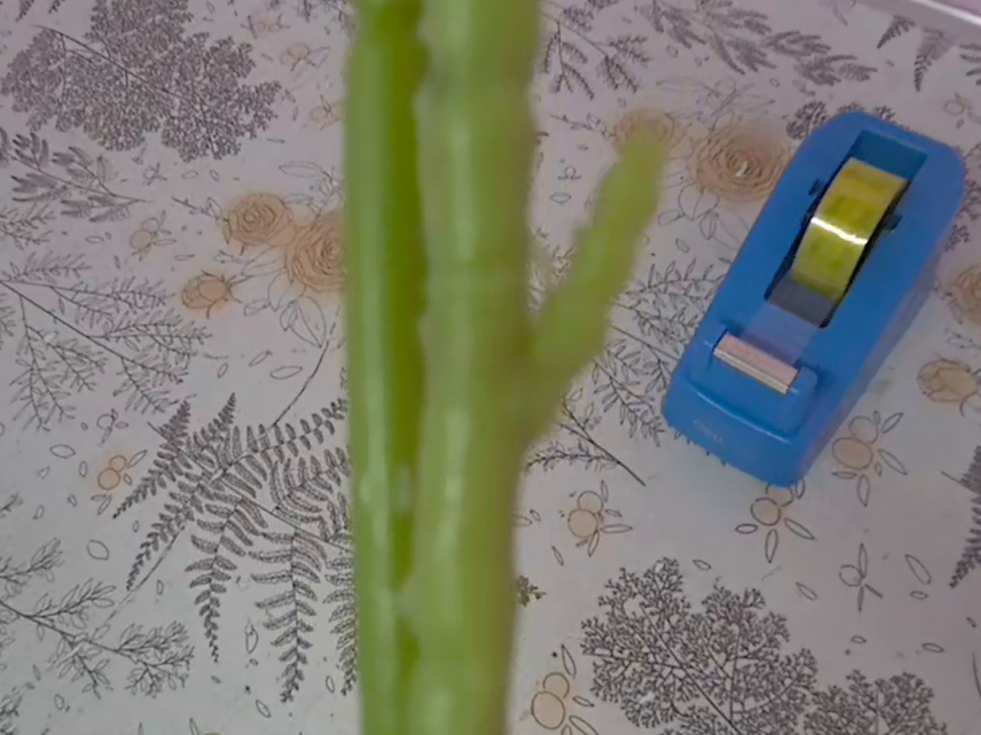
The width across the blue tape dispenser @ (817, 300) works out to 5.7 cm.
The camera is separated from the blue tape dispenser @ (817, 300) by 30.0 cm.
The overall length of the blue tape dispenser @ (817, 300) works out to 12.5 cm.
